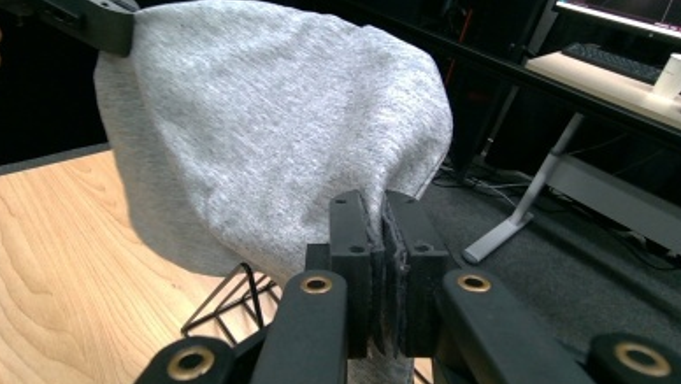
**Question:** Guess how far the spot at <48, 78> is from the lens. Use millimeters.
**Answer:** 1418

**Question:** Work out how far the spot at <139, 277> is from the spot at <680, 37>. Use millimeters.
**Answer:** 1469

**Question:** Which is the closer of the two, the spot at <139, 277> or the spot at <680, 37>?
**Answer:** spot at <139, 277>

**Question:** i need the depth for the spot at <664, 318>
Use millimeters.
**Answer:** 1368

